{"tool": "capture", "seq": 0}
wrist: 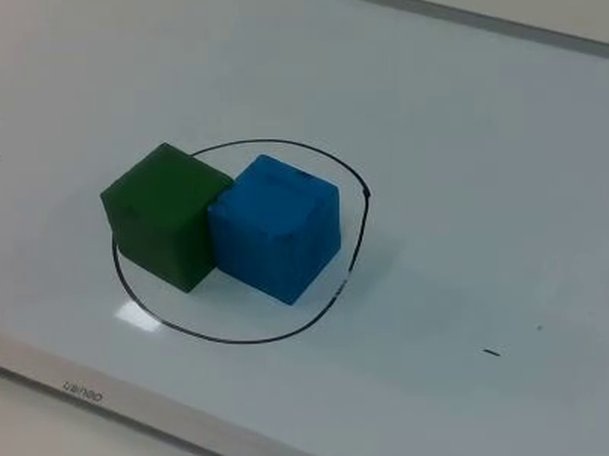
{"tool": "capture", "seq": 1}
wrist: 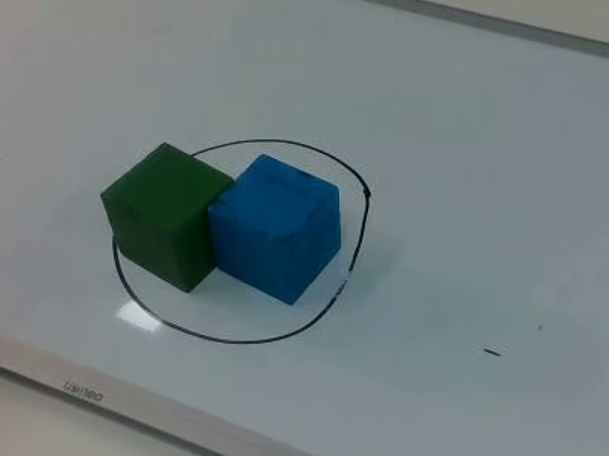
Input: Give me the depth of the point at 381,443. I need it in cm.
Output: 42.5 cm
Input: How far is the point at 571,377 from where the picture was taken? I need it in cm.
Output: 44.5 cm
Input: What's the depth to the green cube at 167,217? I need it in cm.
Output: 46.8 cm
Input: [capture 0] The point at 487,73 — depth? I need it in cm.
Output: 61.8 cm
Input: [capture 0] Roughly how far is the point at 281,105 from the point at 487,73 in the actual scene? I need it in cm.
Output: 13.9 cm
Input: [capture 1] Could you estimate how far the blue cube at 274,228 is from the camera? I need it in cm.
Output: 45.6 cm
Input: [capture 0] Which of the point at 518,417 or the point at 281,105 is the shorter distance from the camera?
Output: the point at 518,417
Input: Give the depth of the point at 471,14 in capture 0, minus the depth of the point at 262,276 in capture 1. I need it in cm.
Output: 18.2 cm
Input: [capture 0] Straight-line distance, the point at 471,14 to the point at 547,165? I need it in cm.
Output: 16.3 cm
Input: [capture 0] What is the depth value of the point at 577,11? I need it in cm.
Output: 67.4 cm
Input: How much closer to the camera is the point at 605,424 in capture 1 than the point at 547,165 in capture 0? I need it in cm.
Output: 12.7 cm
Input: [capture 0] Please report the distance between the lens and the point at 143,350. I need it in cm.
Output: 47.2 cm
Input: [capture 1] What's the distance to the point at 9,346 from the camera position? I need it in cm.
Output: 48.1 cm
